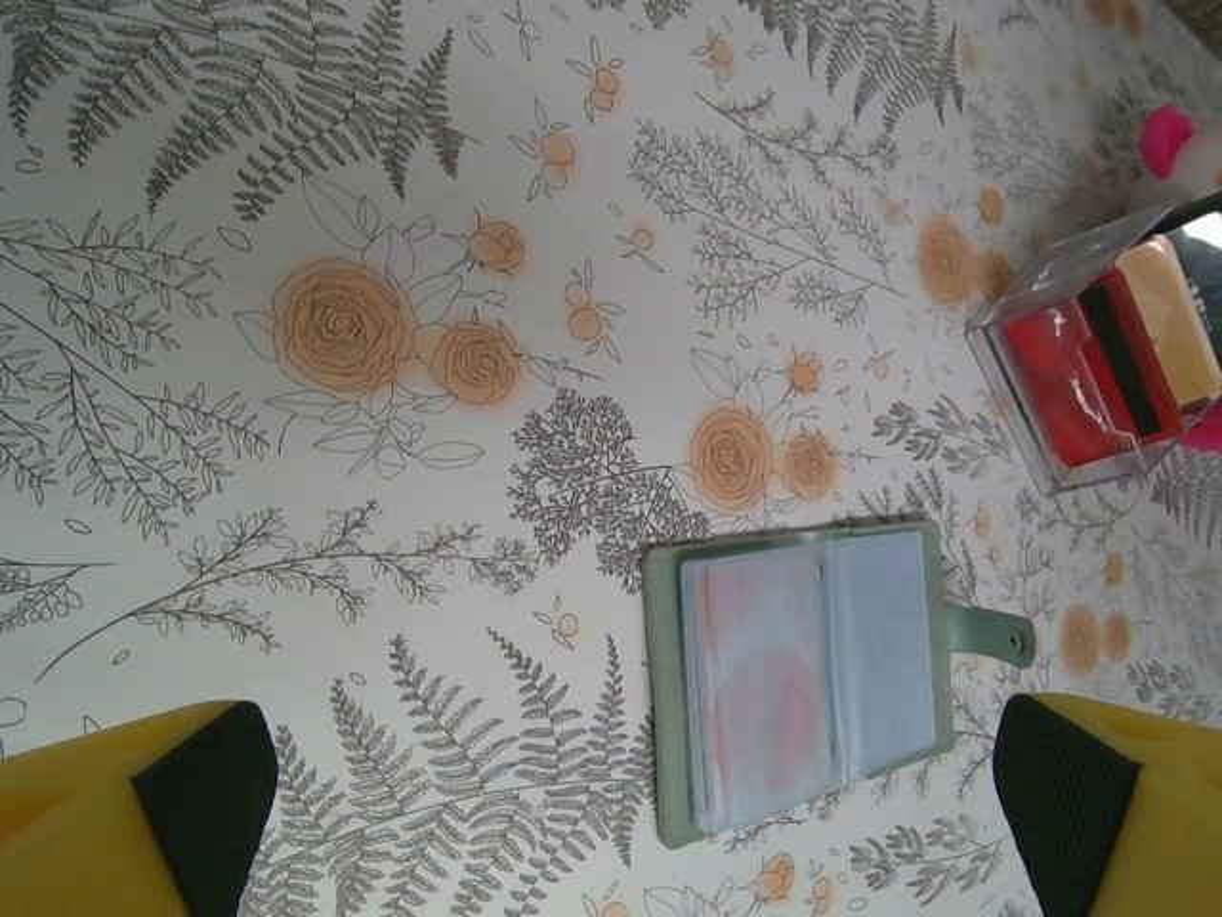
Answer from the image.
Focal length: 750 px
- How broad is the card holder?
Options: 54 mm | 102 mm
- 102 mm
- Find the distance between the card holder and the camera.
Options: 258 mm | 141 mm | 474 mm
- 258 mm
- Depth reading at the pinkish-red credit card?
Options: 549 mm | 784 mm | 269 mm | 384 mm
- 269 mm
